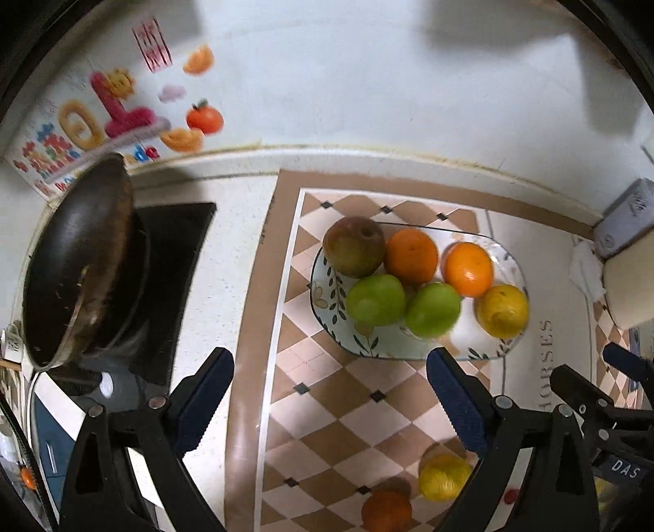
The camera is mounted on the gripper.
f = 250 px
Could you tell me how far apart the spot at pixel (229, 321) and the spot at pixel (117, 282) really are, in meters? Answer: About 0.148m.
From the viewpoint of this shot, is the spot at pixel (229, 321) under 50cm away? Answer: Yes.
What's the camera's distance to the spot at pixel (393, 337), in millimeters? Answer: Depth: 260mm.
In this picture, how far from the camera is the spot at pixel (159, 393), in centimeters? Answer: Approximately 25.0cm.
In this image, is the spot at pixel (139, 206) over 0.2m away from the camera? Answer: Yes.
